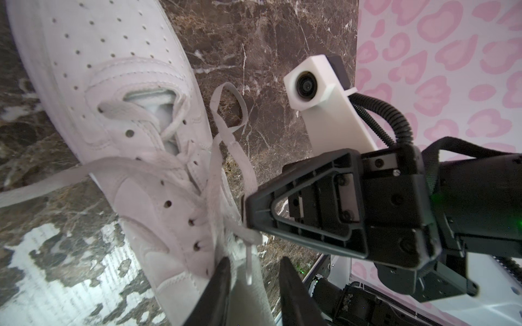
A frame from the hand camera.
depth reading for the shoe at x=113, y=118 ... 90 millimetres
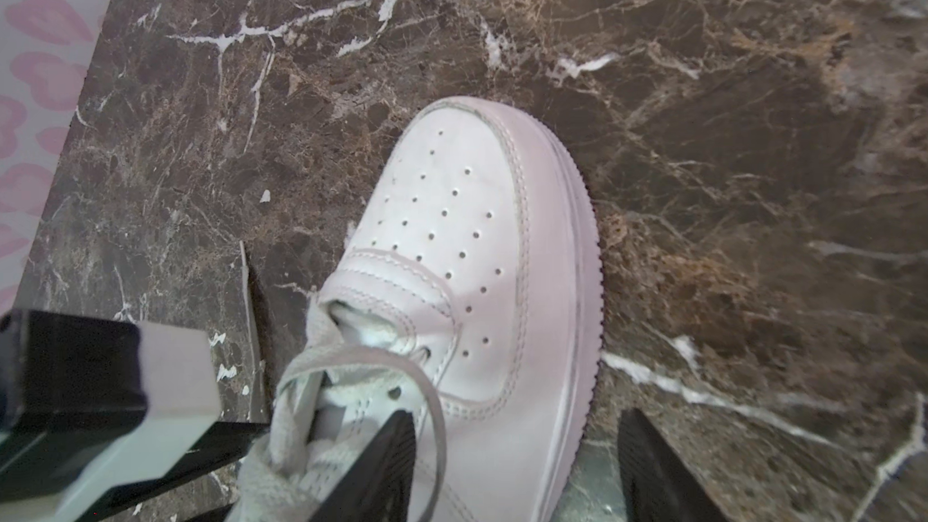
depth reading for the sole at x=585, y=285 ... 137 millimetres
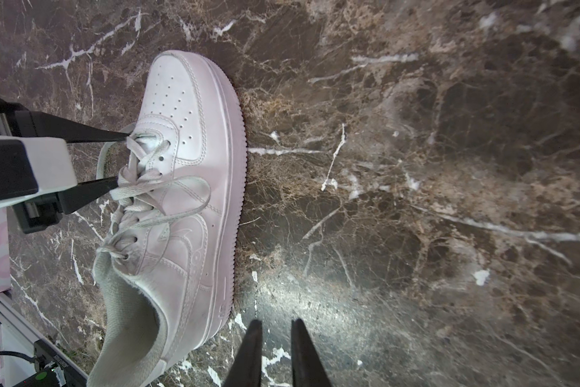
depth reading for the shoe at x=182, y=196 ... 190 millimetres
